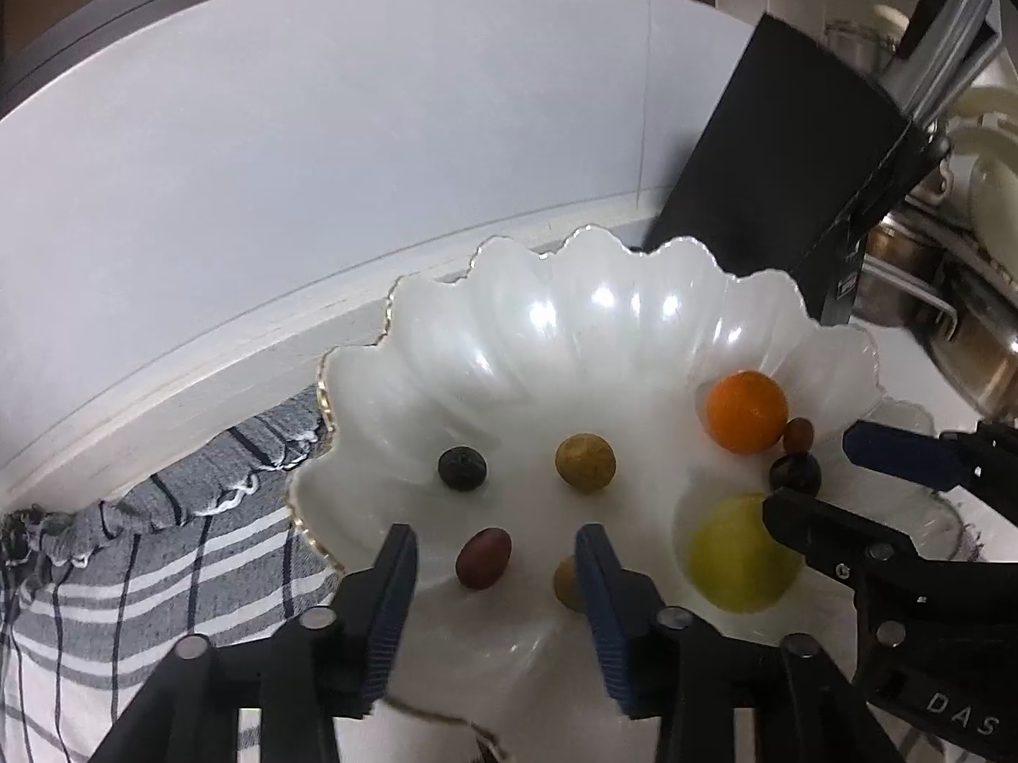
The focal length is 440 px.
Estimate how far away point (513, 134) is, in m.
0.242
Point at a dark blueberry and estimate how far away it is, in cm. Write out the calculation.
Location: (462, 468)
Edges: (437, 468), (487, 468)
Size in the image = 487 - 437 = 50 px
Physical size ≈ 2.3 cm
Depth = focal length * physical size / size in the image = 440 * 2.3 / 50 = 20.2 cm
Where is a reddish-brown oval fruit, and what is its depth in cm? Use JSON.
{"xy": [484, 560], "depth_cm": 16.4}
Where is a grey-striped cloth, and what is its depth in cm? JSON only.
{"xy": [142, 581], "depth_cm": 17.8}
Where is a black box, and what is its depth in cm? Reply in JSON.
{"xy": [775, 171], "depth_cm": 19.3}
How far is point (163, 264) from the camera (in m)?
0.179
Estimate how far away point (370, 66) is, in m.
0.170
